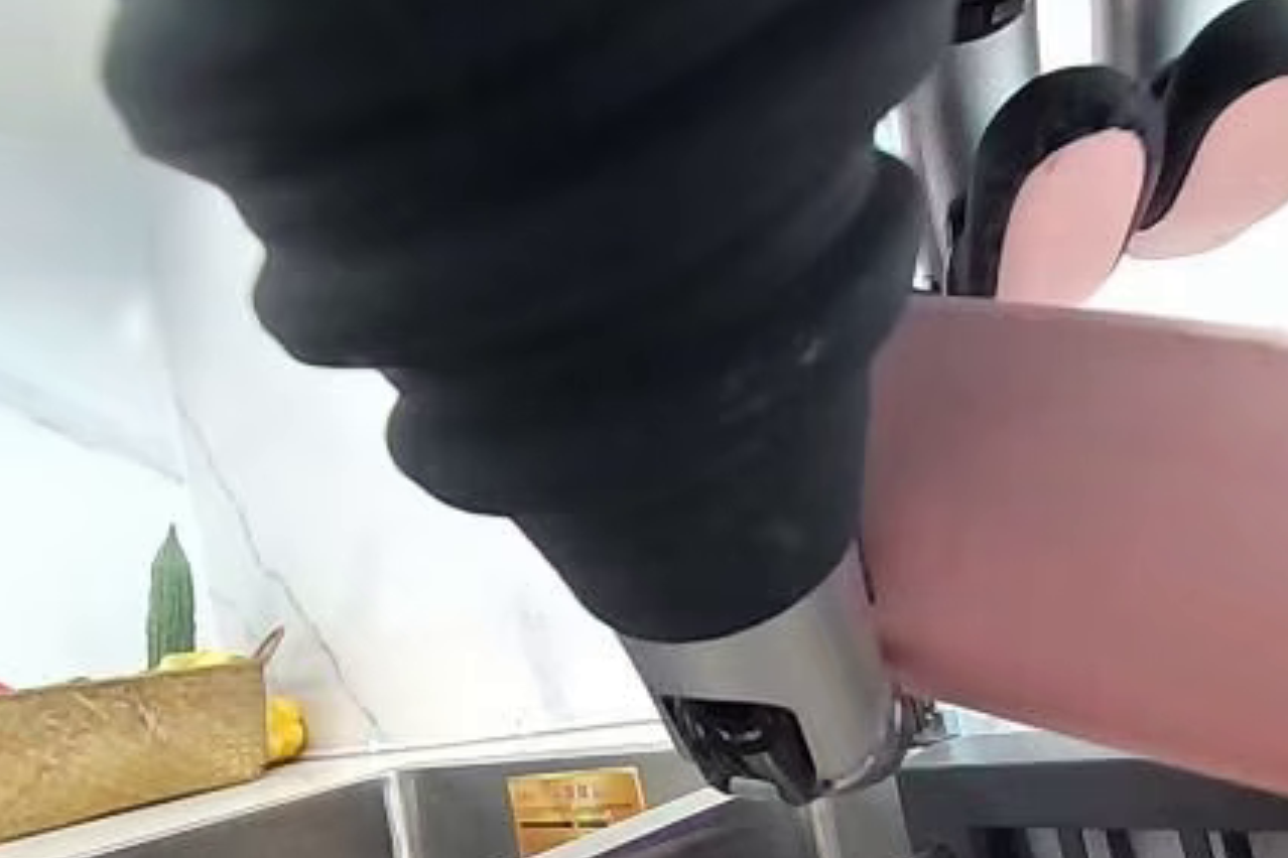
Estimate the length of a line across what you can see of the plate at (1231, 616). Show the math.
Actual size ~ 4.3 cm
Opposite edges: (1209, 773), (1272, 343)
Size in the image = sqrt((1272 - 1209)**2 + (773 - 343)**2) = 435 px
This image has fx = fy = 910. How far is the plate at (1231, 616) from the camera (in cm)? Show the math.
Distance from the camera = focal length * actual size / size in the image = 910 * 4.3 / 435 = 9.0 cm
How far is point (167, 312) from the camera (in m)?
0.88
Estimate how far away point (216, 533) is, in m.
0.77
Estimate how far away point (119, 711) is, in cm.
59.5
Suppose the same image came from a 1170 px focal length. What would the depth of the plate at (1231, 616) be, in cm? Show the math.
Distance from the camera = focal length * actual size / size in the image = 1170 * 4.3 / 435 = 11.6 cm
